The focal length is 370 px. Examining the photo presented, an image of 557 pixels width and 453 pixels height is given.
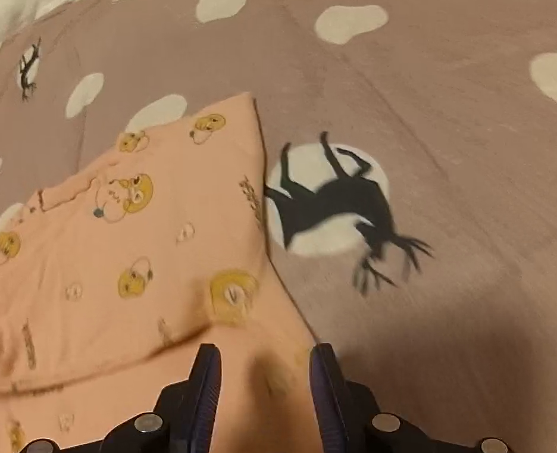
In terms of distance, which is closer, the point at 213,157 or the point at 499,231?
the point at 499,231

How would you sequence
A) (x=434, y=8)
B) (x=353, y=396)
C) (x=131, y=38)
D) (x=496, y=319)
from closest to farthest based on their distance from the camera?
(x=353, y=396)
(x=496, y=319)
(x=434, y=8)
(x=131, y=38)

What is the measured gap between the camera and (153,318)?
7.21 inches

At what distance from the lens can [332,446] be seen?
0.242 ft

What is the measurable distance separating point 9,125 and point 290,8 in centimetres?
44.5

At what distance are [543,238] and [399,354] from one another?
89 millimetres

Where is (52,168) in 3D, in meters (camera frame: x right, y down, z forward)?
(-0.237, -0.067, 0.335)

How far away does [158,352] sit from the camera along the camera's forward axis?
17.1cm

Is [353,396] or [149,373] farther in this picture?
[149,373]

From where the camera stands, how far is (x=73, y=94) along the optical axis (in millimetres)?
408

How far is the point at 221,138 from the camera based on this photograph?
23.2 centimetres

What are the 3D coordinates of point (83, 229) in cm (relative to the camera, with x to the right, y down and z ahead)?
(-14.5, 0.0, 24.7)

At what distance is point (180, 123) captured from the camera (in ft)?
0.867

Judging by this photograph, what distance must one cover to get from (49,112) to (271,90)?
0.345 meters

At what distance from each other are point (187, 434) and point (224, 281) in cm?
11.1

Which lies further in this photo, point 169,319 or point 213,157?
point 213,157

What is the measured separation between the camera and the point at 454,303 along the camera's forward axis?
0.140 meters

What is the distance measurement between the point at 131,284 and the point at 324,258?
11.2cm

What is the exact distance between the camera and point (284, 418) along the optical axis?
5.29 inches

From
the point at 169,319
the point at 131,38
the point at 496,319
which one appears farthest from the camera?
the point at 131,38

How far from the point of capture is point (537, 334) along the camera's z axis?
0.119 m

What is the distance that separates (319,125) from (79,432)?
0.229 metres

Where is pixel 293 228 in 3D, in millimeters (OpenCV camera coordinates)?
(8, 1, 187)
